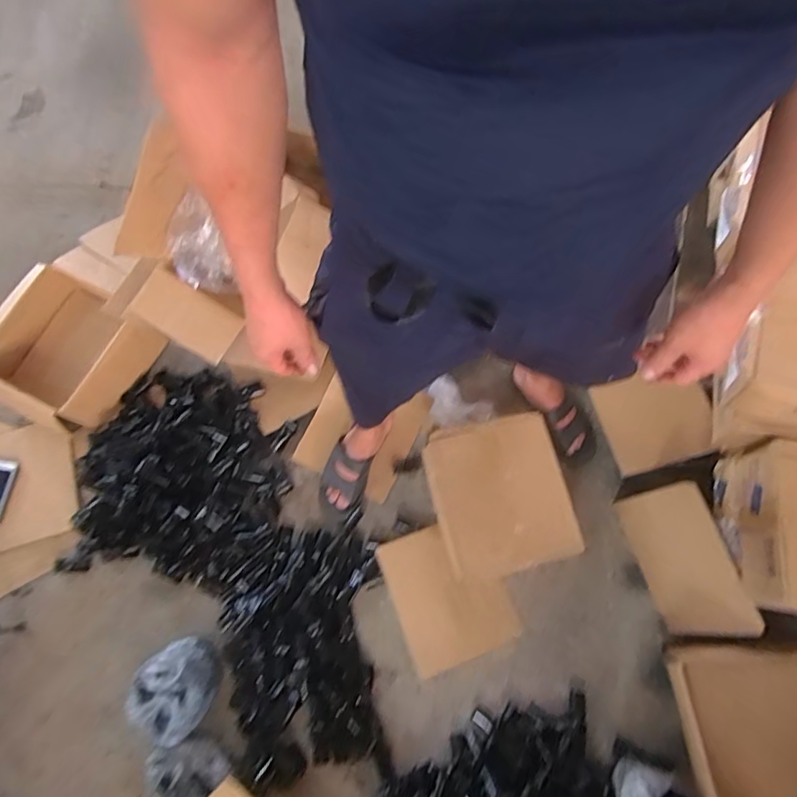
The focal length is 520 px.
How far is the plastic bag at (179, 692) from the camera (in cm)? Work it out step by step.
Edges: (210, 640), (131, 724)
Actual span: about 25.7 cm
Span in pixels = sqrt((210 - 131)^2 + (724 - 640)^2) = 115 px
Distance = focal length * actual span / span in pixels = 520 * 25.7 / 115 = 116.2 cm
